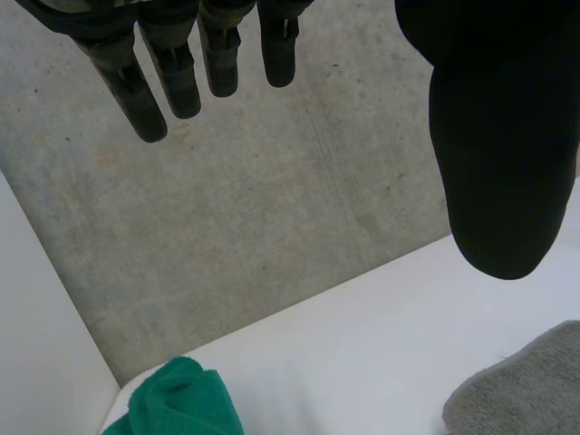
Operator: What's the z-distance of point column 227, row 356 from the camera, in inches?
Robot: Roughly 25.5 in.
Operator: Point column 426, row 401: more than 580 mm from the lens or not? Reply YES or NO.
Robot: NO.
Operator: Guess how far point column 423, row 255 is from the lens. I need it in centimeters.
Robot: Roughly 74.1 cm.
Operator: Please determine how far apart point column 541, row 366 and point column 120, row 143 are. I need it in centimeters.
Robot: Roughly 69.4 cm.
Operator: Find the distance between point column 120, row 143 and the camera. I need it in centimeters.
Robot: Roughly 65.6 cm.
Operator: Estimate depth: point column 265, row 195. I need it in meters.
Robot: Roughly 0.717 m.
